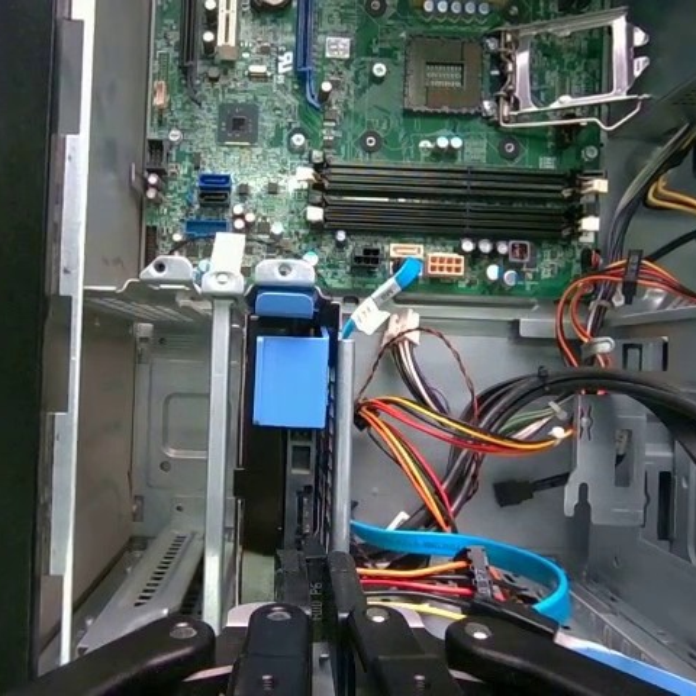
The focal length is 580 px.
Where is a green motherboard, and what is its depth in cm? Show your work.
Position in the image: (306, 116)
Endpoints: (148, 148), (598, 148)
Apparent size = 598 - 148 = 450 px
Physical size ~ 24.3 cm
Depth = focal length * physical size / apparent size = 580 * 24.3 / 450 = 31.3 cm
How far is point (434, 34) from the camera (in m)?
0.310
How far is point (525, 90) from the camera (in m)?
0.303
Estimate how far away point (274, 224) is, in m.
0.304
